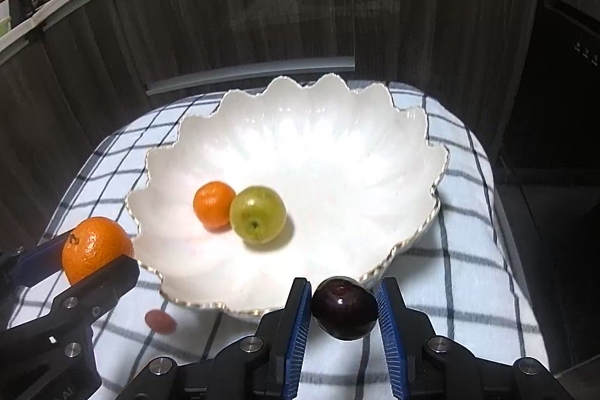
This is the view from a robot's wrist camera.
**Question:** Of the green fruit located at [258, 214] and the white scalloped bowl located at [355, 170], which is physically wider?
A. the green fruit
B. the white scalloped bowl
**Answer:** B.

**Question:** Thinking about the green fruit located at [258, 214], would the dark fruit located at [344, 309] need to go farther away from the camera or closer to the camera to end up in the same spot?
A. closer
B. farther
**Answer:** B.

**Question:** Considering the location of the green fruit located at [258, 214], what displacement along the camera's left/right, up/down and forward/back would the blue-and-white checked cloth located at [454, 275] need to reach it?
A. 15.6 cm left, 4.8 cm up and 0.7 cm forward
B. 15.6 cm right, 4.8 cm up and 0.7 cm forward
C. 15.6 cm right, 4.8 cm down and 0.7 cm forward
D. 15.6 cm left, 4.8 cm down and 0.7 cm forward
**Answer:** A.

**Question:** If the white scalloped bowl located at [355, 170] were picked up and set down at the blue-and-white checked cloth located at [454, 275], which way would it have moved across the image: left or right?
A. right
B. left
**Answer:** A.

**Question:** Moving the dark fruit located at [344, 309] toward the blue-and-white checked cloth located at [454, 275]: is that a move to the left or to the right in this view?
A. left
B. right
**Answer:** B.

